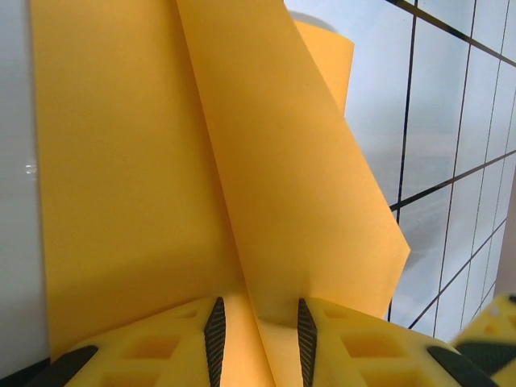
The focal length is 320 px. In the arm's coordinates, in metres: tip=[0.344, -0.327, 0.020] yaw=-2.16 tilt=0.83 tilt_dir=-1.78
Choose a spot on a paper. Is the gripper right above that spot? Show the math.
Paper: pixel (203, 163)
Spot straight below the gripper: (238, 299)
Offset right in the picture ~ -0.011 m
Offset up in the picture ~ 0.044 m
Picture right, in the arm's axes = (cos(yaw), sin(yaw)) = (cos(-2.16), sin(-2.16)) = (-0.556, -0.831)
Picture up, in the arm's axes = (-sin(yaw), cos(yaw)) = (0.831, -0.556)
Move = offset right * picture right + offset up * picture up = -0.011 * (-0.556, -0.831) + 0.044 * (0.831, -0.556) = (0.043, -0.015) m
New position = tip + move = (0.344, -0.327) + (0.043, -0.015) = (0.387, -0.342) m
Distance to move = sqrt(0.043**2 + (-0.015)**2) = 0.046 m
Lined up (within 0.02 m)? 0.046 >= 0.02, so no
